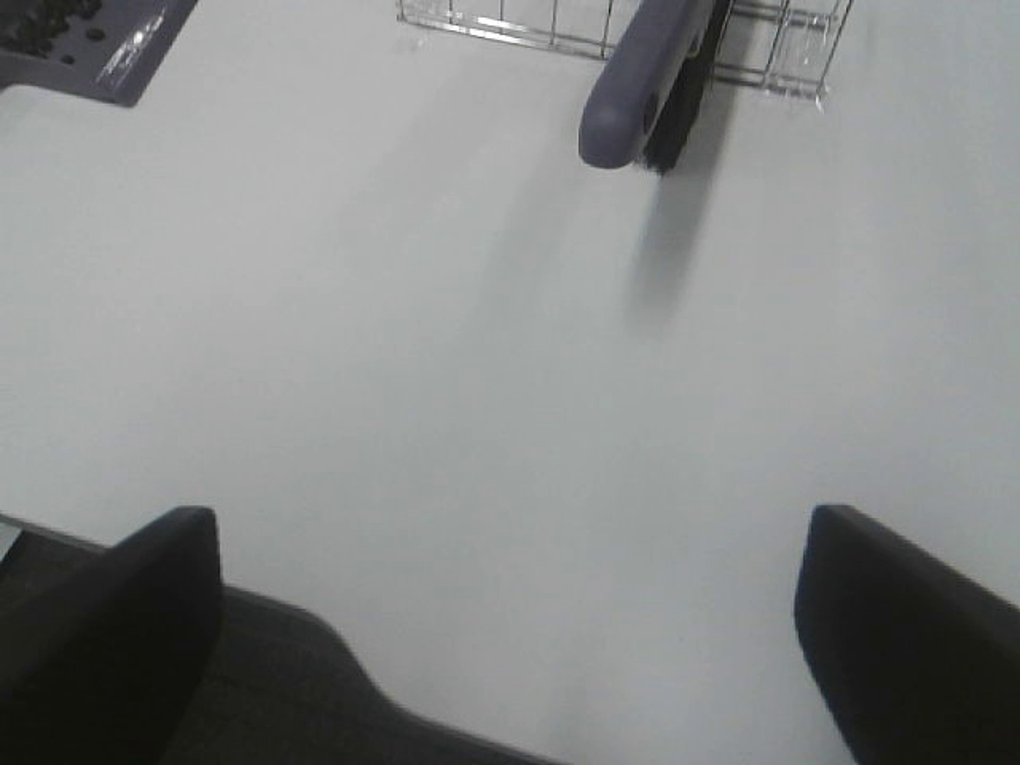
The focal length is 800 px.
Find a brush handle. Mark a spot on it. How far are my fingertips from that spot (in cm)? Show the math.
Where the fingertips would meet: at (511, 562), depth ≈ 12.0 cm
Brush handle: at (628, 96), depth ≈ 33.8 cm
Forward = object depth - fingertip depth = 33.8 - 12.0 = 21.8 cm
Right of the fingertips ≈ 5.0 cm
Down from the fingertips ≈ -14.0 cm
Straight-line distance = sqrt(forward^2 + right^2 + down^2) = sqrt(21.8^2 + 5.0^2 + (-14.0)^2) = 26.4 cm
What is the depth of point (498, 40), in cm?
56.4
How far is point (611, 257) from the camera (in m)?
0.46
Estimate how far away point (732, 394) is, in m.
0.41
